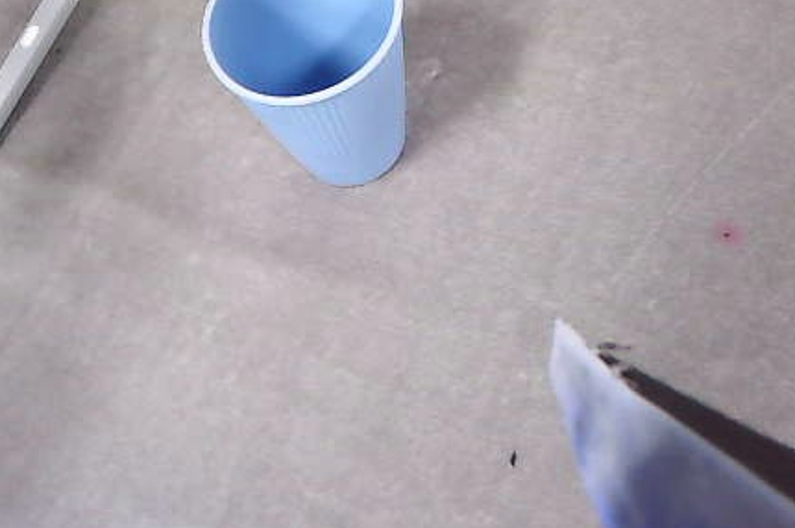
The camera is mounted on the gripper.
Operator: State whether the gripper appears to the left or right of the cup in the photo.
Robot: Left
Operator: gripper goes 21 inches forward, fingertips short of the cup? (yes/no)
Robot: No
